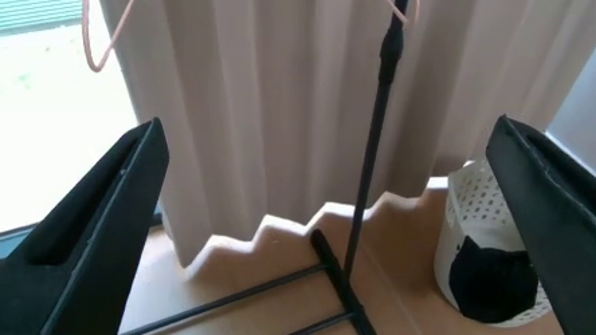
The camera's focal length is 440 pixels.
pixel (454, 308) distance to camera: 1.31 m
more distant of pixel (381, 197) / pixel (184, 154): pixel (381, 197)
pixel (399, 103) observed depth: 1.16 m
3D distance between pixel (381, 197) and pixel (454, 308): 0.43 m
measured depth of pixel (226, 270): 1.33 m
